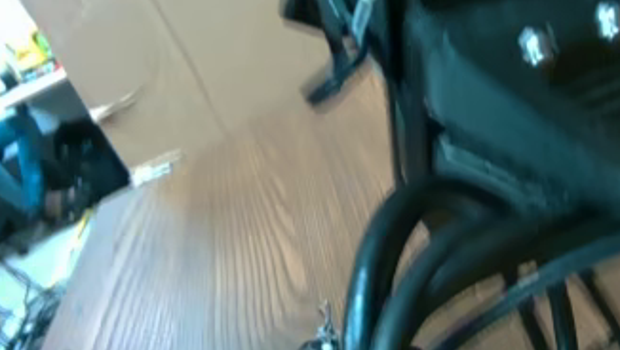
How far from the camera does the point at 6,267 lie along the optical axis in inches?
135.13

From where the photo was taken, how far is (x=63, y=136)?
379.6cm

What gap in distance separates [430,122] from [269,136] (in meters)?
0.70

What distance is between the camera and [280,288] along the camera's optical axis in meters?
0.51

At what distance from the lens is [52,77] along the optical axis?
3.68m

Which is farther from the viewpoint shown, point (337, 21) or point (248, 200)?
point (248, 200)

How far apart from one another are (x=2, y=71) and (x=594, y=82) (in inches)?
164.07

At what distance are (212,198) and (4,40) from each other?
3542 millimetres

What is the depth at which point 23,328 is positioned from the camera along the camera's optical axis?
2.76 meters

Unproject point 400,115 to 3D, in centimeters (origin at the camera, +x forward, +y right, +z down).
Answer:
(16.7, 2.5, -1.6)

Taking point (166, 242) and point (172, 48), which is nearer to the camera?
point (166, 242)

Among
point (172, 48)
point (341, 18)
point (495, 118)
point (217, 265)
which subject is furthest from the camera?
point (172, 48)

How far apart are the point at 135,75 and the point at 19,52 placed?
3303 mm

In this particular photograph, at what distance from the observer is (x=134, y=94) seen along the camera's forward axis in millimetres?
879

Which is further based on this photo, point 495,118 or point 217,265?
point 217,265

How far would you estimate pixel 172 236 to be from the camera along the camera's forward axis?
70.1 cm

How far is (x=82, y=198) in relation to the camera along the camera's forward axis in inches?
150.94

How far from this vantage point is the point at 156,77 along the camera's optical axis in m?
0.88

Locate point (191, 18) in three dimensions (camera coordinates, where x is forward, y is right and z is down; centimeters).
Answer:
(85.2, -15.8, -21.3)

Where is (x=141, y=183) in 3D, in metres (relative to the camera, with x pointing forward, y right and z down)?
(0.912, -0.236, 0.011)

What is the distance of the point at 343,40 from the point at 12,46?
4031 mm

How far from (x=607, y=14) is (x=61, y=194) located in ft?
13.09

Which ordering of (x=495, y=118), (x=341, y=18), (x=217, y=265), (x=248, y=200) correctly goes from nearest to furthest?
1. (x=495, y=118)
2. (x=341, y=18)
3. (x=217, y=265)
4. (x=248, y=200)
